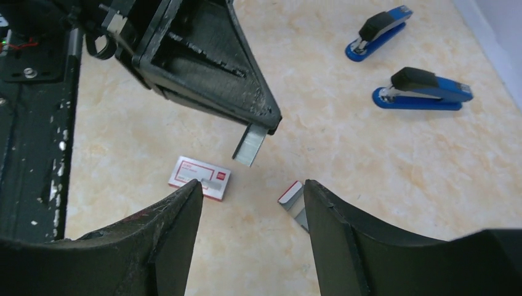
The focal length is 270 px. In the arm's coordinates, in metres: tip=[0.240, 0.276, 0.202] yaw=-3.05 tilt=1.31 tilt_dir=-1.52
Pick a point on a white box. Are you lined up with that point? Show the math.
White box: pixel (191, 169)
Spot straight below the gripper: (233, 233)
Offset right in the picture ≈ -0.057 m
Offset up in the picture ≈ 0.073 m
Picture right, in the arm's axes = (cos(yaw), sin(yaw)) = (cos(-3.05), sin(-3.05)) = (-0.996, -0.091)
Picture up, in the arm's axes = (-sin(yaw), cos(yaw)) = (0.091, -0.996)
Move = offset right × picture right + offset up × picture up = -0.057 × (-0.996, -0.091) + 0.073 × (0.091, -0.996) = (0.063, -0.068) m
Target = tip + move = (0.240, 0.276) + (0.063, -0.068) = (0.303, 0.208) m
Length of the move = √(0.063² + (-0.068)²) = 0.093 m
Lined up (within 0.02 m)? 0.093 ≥ 0.02, so no
